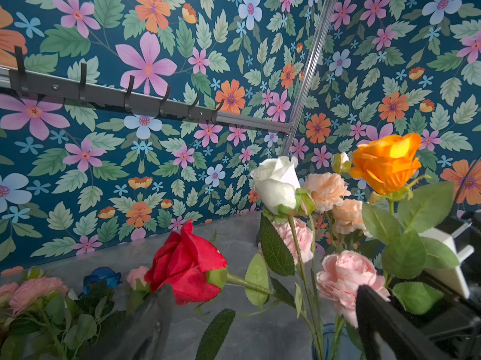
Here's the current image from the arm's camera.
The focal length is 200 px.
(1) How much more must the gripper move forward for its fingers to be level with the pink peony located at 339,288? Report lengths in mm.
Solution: 73
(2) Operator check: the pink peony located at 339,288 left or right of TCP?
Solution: right
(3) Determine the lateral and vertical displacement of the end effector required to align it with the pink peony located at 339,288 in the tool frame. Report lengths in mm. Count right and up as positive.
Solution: [74, -91]
